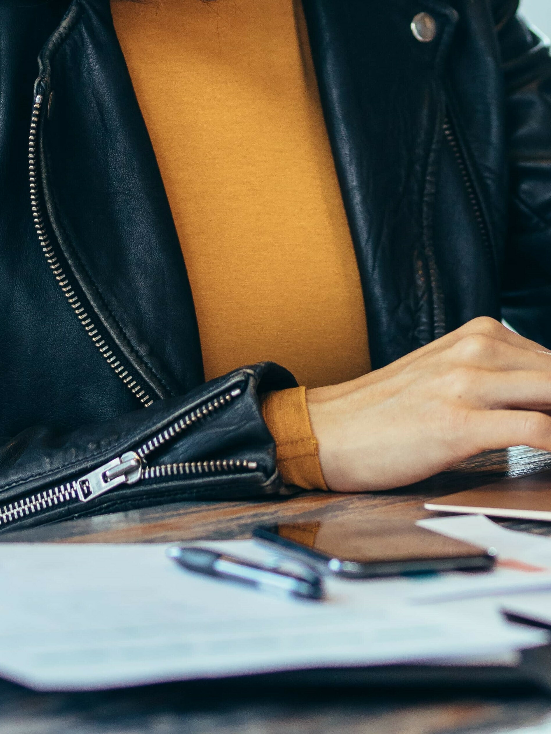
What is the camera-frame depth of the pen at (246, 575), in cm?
176.5
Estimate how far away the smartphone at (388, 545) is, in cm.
183.4
